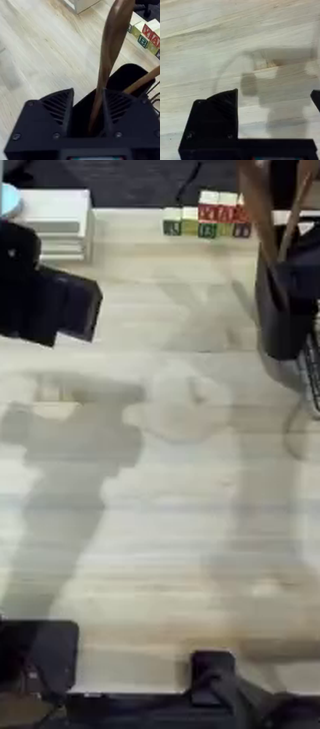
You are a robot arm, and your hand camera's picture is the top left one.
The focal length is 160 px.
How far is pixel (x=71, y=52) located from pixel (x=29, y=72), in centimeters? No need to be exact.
Around 12 cm, point to point.
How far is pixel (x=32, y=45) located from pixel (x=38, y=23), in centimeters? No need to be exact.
Around 8 cm, point to point.
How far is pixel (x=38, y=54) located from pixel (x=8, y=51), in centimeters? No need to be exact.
Around 8 cm, point to point.
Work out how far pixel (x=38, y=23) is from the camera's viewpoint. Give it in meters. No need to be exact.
0.48 m.
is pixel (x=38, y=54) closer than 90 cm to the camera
Yes.
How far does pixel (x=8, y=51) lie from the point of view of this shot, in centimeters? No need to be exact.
Around 44 cm.
